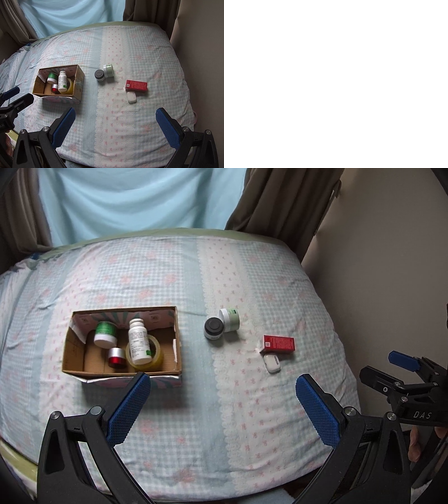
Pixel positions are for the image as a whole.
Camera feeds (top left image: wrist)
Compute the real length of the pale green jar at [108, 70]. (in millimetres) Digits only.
65
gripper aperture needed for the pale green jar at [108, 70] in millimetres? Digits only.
46
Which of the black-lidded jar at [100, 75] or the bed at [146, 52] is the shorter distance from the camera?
black-lidded jar
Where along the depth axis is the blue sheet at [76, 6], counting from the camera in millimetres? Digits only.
718
